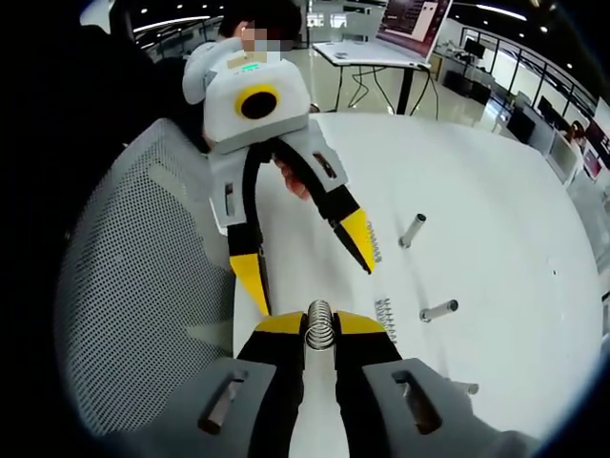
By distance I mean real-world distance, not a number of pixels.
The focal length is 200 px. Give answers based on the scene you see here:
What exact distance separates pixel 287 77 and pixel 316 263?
0.19m

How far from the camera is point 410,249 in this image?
0.23 metres

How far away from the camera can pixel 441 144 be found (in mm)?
359

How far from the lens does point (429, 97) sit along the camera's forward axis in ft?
7.00

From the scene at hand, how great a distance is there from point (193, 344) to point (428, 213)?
34.4cm

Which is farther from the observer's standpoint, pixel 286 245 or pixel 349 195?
pixel 286 245

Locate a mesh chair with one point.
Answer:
(143, 259)

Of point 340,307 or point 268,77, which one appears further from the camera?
point 340,307

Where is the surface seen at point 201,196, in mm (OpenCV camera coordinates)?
(-139, -38, 225)

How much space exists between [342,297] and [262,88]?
19.9 cm

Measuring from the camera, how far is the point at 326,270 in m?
0.22

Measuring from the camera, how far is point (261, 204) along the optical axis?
284mm

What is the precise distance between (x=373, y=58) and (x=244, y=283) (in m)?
0.50

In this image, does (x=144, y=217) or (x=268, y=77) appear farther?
(x=144, y=217)

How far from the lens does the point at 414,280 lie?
208 millimetres

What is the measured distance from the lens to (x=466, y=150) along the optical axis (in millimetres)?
352

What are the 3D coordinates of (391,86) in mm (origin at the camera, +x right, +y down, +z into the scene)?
(1119, -1993, 2216)

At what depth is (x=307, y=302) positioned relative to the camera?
0.671 ft
